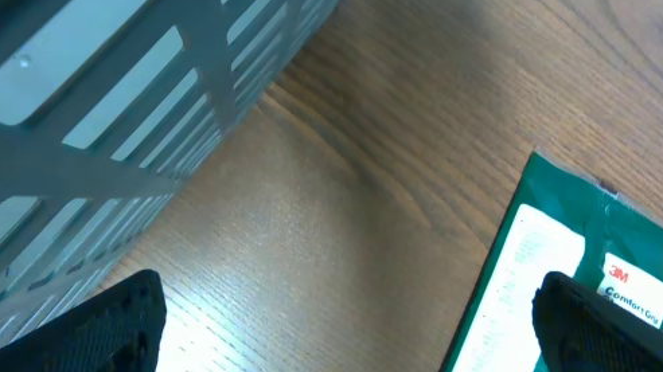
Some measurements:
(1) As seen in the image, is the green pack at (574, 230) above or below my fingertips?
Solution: above
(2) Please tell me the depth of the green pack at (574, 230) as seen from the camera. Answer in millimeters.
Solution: 304 mm
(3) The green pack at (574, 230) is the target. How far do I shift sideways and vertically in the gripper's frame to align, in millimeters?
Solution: 161 mm to the right / 117 mm down
